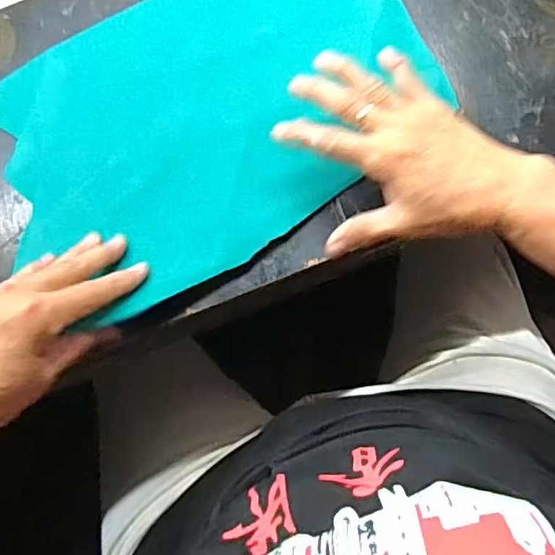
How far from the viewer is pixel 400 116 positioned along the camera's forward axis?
35.6 centimetres

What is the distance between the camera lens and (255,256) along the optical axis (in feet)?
1.355

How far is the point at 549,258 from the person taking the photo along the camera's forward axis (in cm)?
32.4

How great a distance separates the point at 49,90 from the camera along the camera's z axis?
45.0 centimetres

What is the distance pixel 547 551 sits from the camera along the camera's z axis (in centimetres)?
22.9

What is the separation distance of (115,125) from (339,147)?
0.636ft

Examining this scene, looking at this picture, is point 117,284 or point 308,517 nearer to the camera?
point 308,517

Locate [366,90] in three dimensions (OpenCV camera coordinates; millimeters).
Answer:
(63, -132, 365)

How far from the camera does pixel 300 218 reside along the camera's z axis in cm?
41.3

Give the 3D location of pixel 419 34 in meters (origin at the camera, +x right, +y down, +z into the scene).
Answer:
(0.121, -0.207, 0.434)

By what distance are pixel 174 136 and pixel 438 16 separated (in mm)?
246

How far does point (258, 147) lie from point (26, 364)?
212 mm

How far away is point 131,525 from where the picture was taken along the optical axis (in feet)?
1.744

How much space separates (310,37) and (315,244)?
0.585ft

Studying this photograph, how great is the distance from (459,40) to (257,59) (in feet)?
0.563

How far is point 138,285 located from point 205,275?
45 mm

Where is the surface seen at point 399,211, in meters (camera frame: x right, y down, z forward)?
(0.081, -0.046, 0.357)

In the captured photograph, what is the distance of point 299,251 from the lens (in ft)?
1.363

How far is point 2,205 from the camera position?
43.6 centimetres
